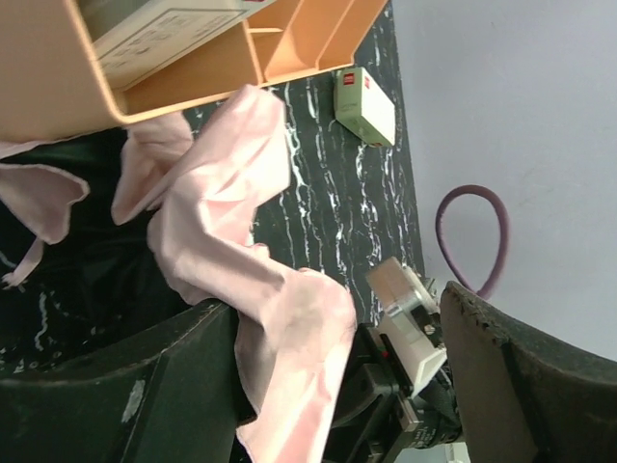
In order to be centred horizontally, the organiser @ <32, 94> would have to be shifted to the right.
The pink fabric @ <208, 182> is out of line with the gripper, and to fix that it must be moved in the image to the right.
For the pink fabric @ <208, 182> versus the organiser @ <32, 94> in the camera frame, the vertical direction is down.
